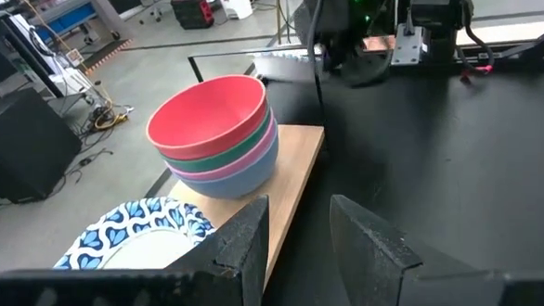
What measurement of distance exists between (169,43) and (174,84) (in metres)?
1.27

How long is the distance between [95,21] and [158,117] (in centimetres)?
498.9

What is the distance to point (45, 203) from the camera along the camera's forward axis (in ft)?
6.75

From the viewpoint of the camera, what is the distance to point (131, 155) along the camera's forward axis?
7.284 ft

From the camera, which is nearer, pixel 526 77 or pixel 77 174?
pixel 526 77

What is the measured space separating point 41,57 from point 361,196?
356.7 cm

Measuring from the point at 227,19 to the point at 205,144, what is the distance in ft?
13.41

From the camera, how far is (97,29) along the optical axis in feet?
14.34

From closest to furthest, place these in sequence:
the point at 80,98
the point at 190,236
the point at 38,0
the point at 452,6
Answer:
the point at 190,236 < the point at 452,6 < the point at 80,98 < the point at 38,0

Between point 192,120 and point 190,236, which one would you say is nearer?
point 190,236

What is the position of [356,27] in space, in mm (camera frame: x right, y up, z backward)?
(111, 167, -398)

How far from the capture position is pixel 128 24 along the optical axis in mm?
5005

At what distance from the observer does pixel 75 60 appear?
137.05 inches

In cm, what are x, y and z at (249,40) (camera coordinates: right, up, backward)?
(-24.5, 122.0, -325.7)

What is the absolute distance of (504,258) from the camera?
0.31 metres

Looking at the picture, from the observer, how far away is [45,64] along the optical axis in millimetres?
2956

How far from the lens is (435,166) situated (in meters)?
0.41
